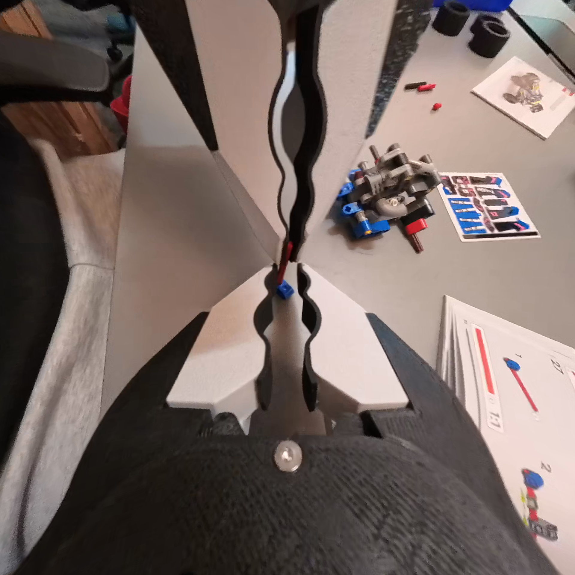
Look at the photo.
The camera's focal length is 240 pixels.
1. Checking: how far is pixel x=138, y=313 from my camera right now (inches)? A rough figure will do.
6
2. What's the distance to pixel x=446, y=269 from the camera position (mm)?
195
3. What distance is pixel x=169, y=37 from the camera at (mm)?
64
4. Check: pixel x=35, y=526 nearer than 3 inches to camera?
no
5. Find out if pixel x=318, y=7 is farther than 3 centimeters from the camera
yes
